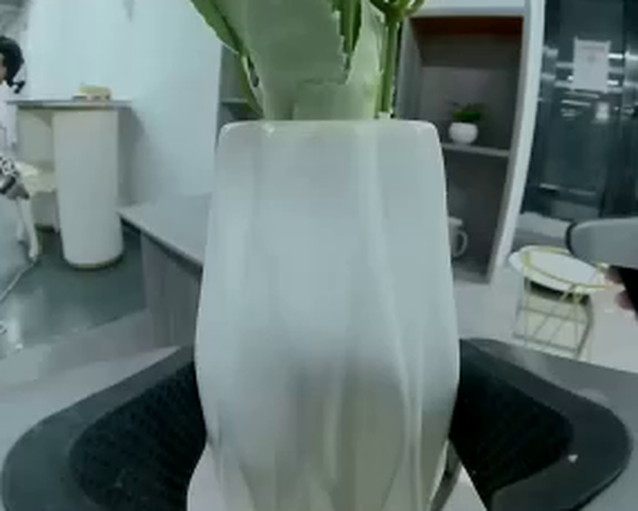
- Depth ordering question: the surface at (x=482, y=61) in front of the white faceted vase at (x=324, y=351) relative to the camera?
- no
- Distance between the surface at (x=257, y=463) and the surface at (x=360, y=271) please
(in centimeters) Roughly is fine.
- 5 cm
